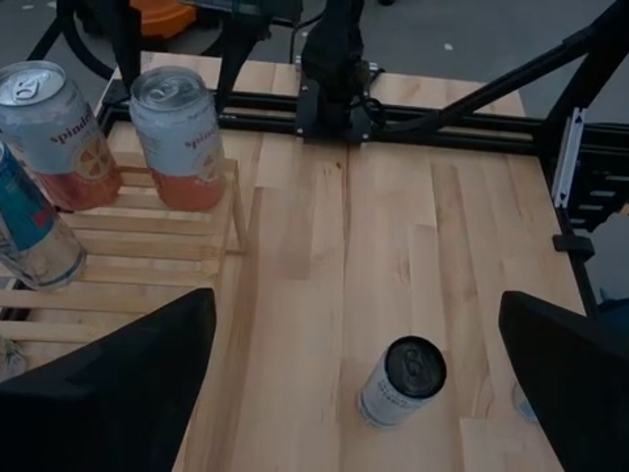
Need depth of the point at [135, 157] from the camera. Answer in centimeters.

45.3 cm

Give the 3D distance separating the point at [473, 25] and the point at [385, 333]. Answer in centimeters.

255.7 cm

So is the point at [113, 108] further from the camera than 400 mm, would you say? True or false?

true

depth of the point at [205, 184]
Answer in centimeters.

39.8 cm

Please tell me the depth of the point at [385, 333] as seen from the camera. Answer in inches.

21.1 in

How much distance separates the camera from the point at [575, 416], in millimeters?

79 mm

